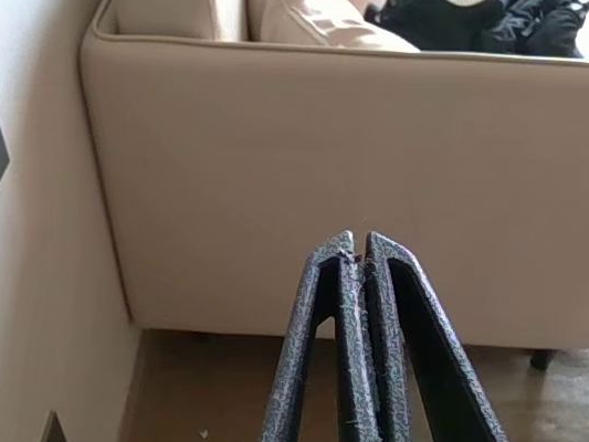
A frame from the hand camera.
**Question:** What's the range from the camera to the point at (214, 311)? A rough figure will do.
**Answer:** 114 cm

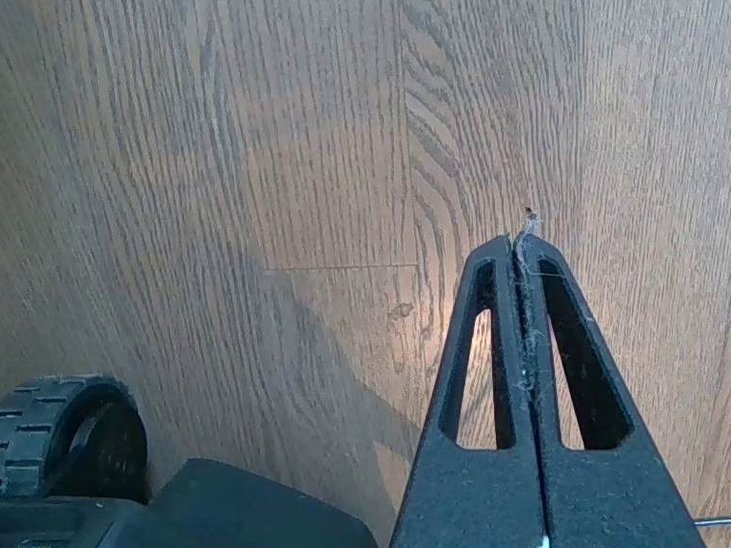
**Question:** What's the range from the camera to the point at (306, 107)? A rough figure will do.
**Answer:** 44 cm

